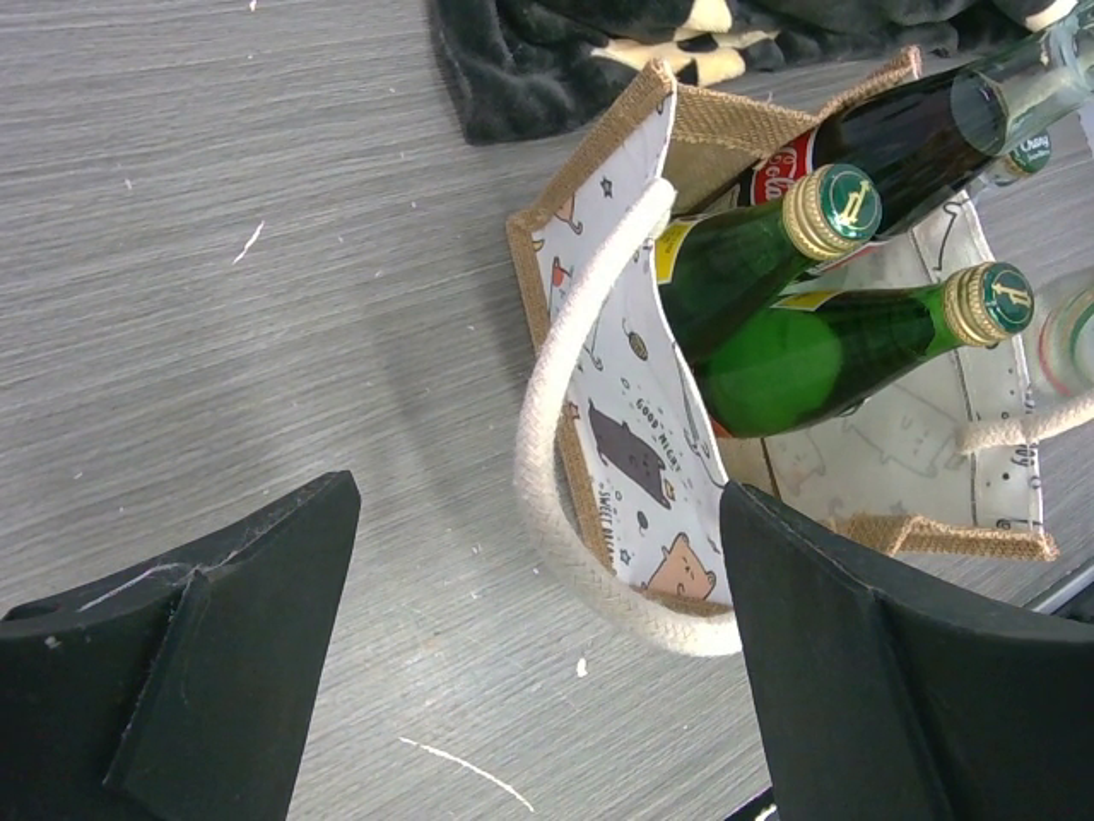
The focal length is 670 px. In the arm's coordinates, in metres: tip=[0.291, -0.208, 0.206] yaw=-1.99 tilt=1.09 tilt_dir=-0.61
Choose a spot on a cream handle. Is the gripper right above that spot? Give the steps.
Cream handle: at (544, 448)
Going straight down, the gripper lands at: (534, 490)
Error right in the image ≈ 0.004 m
Error up in the image ≈ 0.009 m
Image right, in the arm's axes = (cos(yaw), sin(yaw)) = (cos(-1.99), sin(-1.99)) = (-0.407, -0.913)
Image up, in the arm's axes = (-sin(yaw), cos(yaw)) = (0.913, -0.407)
Move = error right × image right + error up × image up = 0.004 × (-0.407, -0.913) + 0.009 × (0.913, -0.407) = (0.007, -0.007) m
Goal = tip + move = (0.291, -0.208) + (0.007, -0.007) = (0.298, -0.215) m
Distance to move = √(0.007² + (-0.007)²) = 0.010 m
Lined up (within 0.02 m)? 0.010 < 0.02, so yes
